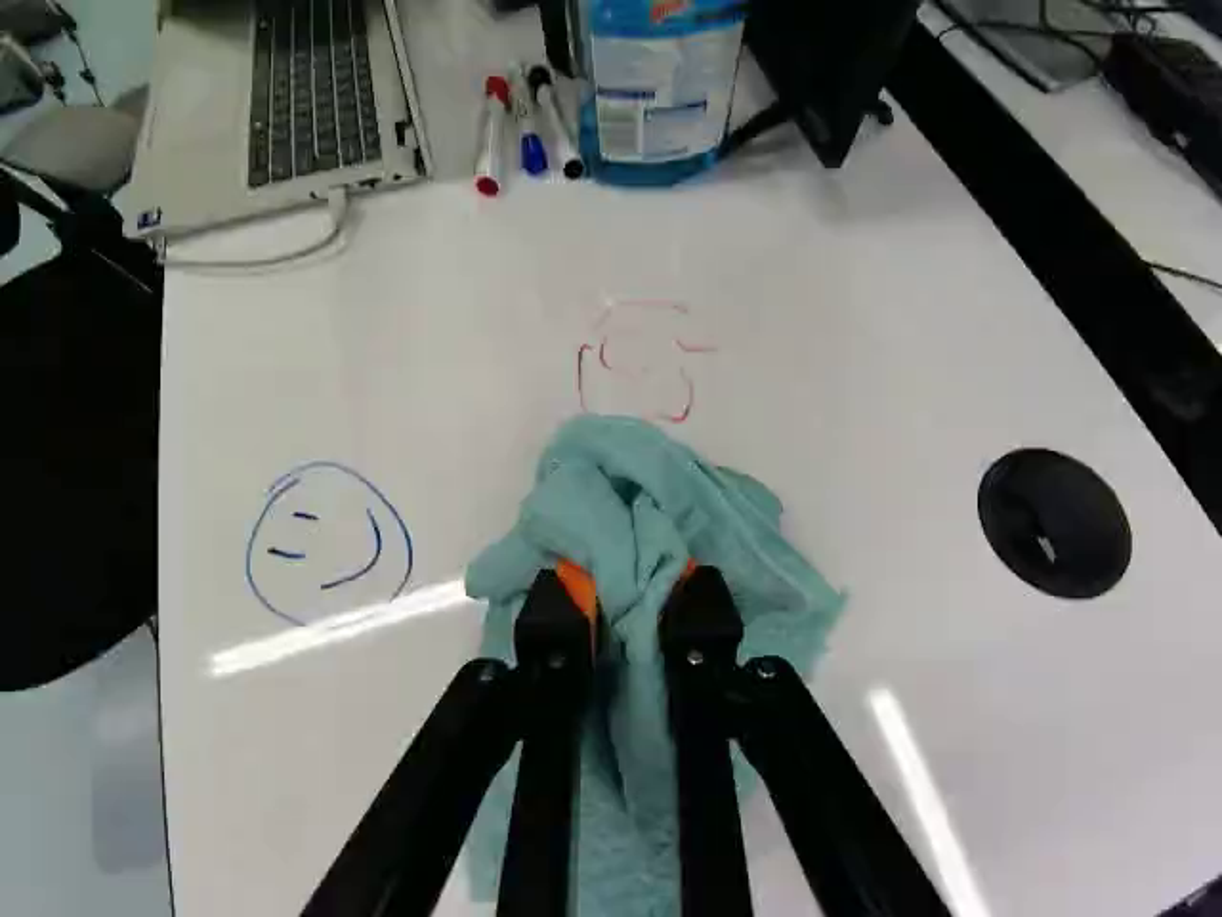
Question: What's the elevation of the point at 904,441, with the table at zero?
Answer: About 0.0 cm

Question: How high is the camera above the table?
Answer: About 25.8 cm

